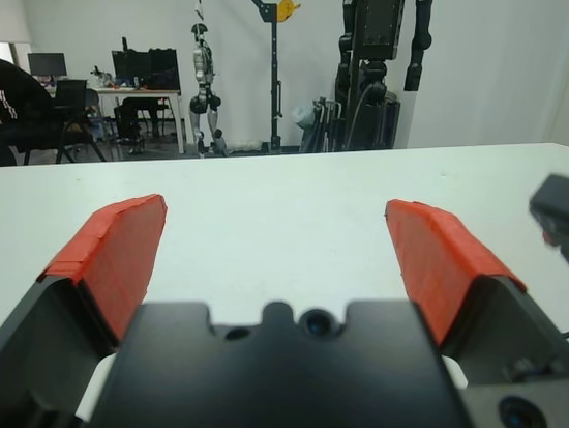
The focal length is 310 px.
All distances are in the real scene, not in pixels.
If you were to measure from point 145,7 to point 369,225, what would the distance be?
11.158ft

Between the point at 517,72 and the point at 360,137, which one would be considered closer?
the point at 360,137

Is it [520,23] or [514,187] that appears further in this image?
[520,23]

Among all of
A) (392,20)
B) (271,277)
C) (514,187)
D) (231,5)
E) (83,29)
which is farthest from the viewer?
(83,29)

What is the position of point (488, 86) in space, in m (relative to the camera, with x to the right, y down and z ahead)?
(1.587, -0.986, 2.507)

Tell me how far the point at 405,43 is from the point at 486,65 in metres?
1.122

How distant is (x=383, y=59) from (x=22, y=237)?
5.272ft

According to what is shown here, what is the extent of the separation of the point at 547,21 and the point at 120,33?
3520mm

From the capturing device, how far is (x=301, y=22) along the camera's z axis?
2.204 metres

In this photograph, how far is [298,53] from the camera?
89.74 inches

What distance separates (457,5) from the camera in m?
2.262

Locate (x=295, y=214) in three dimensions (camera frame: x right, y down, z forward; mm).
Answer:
(14, 0, 393)

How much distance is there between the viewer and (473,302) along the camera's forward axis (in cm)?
7.7

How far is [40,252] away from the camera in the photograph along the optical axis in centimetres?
28.5

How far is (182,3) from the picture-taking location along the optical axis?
2104 millimetres

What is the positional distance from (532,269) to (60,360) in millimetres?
355

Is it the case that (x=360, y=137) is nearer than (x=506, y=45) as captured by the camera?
Yes

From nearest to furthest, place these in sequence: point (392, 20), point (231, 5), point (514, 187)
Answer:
point (514, 187), point (392, 20), point (231, 5)

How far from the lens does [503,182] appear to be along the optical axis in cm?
55.2

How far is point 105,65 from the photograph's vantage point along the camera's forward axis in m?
3.014

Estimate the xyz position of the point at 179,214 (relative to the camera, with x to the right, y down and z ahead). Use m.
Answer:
(-0.129, 0.000, 0.380)

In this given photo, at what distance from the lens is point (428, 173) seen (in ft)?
1.947

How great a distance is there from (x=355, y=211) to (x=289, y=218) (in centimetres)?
9.1
